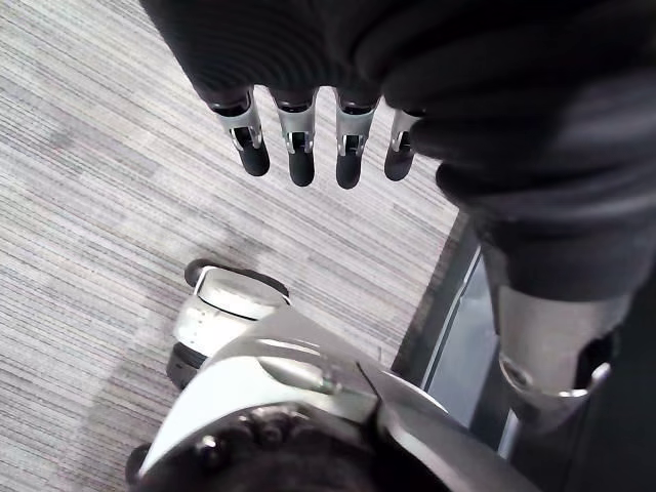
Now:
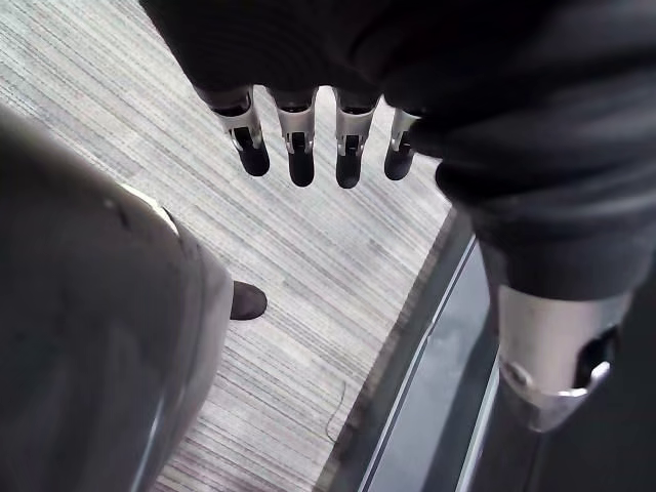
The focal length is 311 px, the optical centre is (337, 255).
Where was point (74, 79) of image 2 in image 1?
[85, 90]
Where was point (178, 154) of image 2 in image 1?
[191, 146]
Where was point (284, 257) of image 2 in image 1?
[306, 234]
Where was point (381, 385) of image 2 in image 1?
[417, 348]
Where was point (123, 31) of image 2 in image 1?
[120, 32]
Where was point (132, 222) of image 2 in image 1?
moved
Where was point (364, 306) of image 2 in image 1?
[393, 273]
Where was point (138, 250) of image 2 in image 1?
moved
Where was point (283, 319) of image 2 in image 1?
[312, 293]
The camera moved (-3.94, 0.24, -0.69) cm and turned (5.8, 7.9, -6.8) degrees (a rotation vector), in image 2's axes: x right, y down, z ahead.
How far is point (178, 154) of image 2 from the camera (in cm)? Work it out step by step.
Same point in image 1: (191, 146)
Lens distortion: small
Without the rotation = (191, 146) rotated by (-5.8, -7.9, 6.8) degrees = (154, 154)
Disparity in x = 154 - 178 = -24 px
Pixels from centre = 154 - 337 = -183 px
Depth = (focal length · move right - pixels from centre · move ahead) / disparity = (311 · (-3.94) - (-183) · (-0.69)) / (-24) = (-1225.34 - 126.27) / (-24) = -1351.61 / (-24) = 56.3 cm
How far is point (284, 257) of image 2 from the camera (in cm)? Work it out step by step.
Same point in image 1: (306, 234)
Lens distortion: small
Without the rotation = (306, 234) rotated by (-5.8, -7.9, 6.8) degrees = (263, 259)
Disparity in x = 263 - 284 = -21 px
Pixels from centre = 263 - 337 = -74 px
Depth = (focal length · move right - pixels from centre · move ahead) / disparity = (311 · (-3.94) - (-74) · (-0.69)) / (-21) = (-1225.34 - 51.06) / (-21) = -1276.4 / (-21) = 60.8 cm
